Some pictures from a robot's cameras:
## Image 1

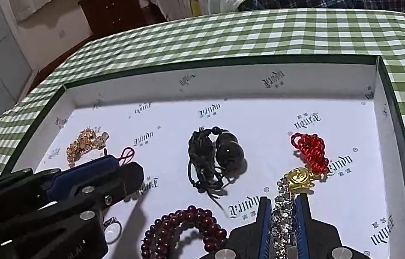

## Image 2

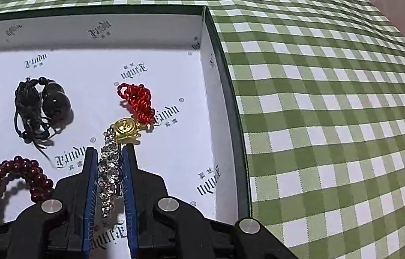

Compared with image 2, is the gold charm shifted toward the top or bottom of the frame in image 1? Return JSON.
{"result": "bottom"}
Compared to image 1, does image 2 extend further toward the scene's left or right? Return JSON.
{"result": "right"}
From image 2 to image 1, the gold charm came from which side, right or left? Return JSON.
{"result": "left"}
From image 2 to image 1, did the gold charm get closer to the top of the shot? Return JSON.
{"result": "no"}
